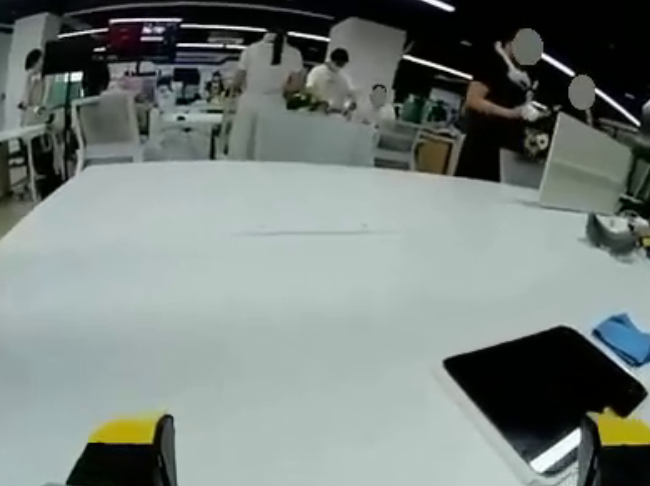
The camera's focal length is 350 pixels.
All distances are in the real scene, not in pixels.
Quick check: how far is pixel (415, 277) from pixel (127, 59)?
3.07 m
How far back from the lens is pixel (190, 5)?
4.38 m
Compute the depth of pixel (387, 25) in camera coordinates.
4.91 m
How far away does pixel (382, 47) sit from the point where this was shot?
5.07 m
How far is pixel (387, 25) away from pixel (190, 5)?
3.16 m
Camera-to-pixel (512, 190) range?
1.49 m
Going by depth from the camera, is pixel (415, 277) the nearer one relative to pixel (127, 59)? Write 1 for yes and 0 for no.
1
